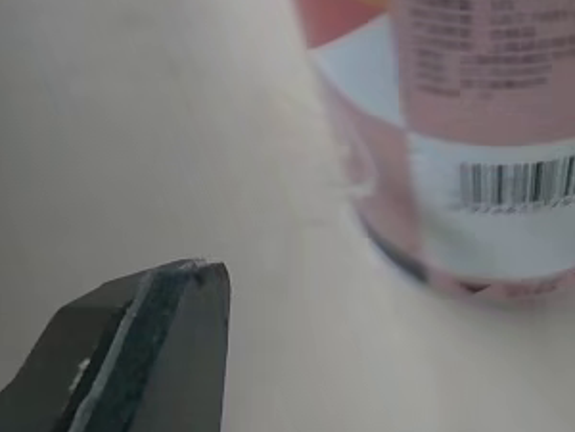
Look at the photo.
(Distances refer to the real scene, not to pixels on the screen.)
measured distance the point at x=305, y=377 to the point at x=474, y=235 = 41mm
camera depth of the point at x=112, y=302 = 78mm
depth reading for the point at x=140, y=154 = 173mm
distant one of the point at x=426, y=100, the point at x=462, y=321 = The point at x=462, y=321
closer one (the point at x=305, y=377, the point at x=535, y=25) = The point at x=535, y=25
